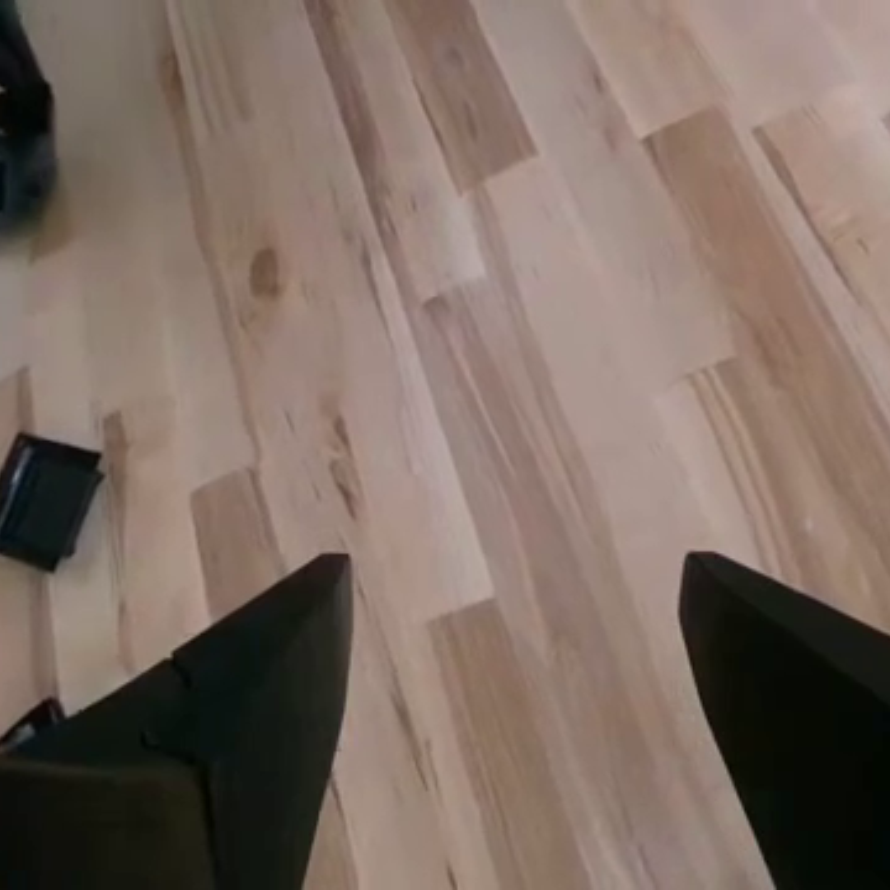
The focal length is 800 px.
Q1. The small square black plate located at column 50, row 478, relative to the gripper: left side or right side?
A1. Left, judging by the image.

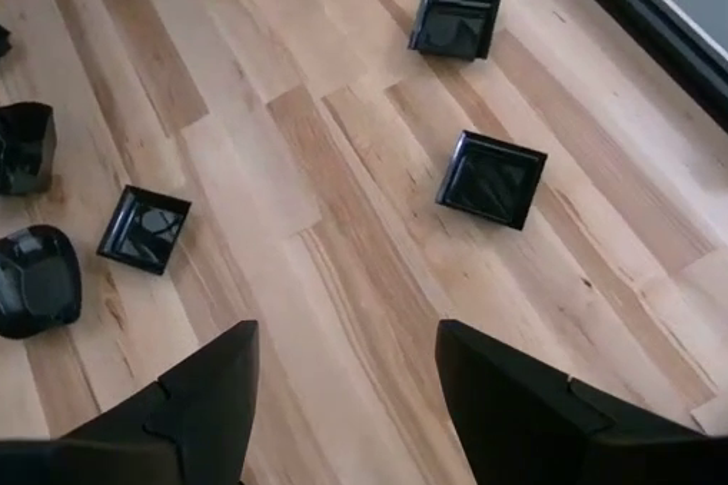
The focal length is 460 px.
Q2. The square plate located at column 150, row 213, relative to the gripper: left side or right side?
A2. Left, judging by the image.

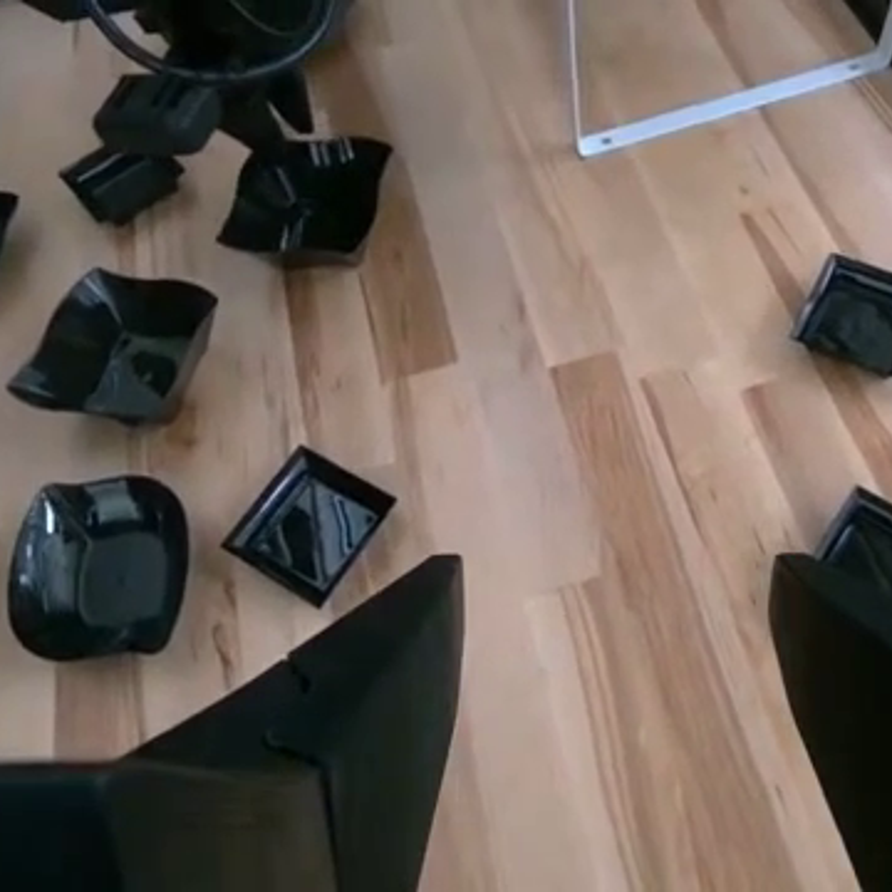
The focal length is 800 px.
Q3. The glossy black mini plate located at column 880, row 543, relative to the gripper: left side or right side?
A3. Right, judging by the image.

